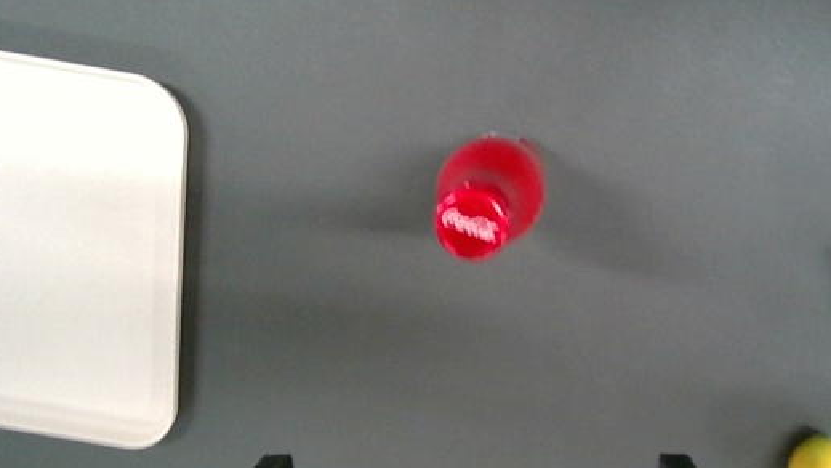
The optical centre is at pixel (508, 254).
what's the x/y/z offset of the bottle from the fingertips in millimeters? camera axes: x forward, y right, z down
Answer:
[97, 3, -85]
